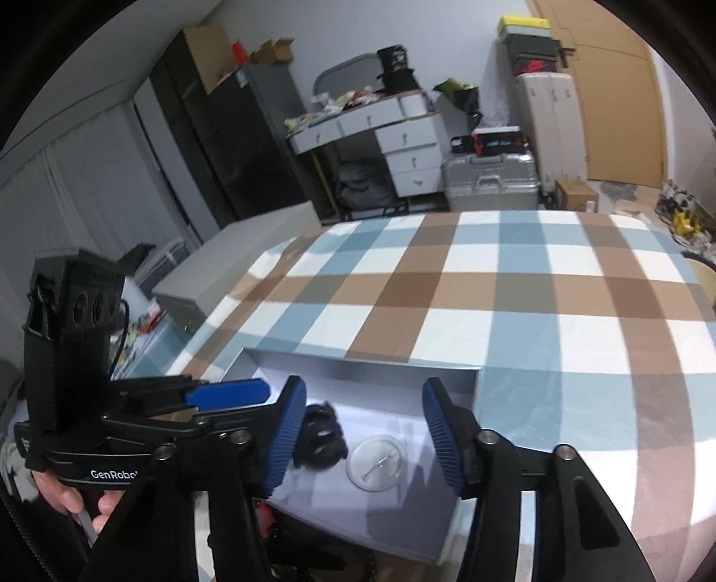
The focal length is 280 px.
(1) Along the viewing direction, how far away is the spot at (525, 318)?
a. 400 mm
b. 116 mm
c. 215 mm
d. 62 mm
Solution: c
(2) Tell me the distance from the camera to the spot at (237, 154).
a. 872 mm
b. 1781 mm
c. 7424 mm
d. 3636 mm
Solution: b
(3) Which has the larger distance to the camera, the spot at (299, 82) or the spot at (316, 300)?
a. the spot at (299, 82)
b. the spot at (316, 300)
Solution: a
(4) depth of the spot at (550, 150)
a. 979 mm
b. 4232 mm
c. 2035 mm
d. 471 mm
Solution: a
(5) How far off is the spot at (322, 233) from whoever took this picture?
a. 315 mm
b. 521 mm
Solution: b
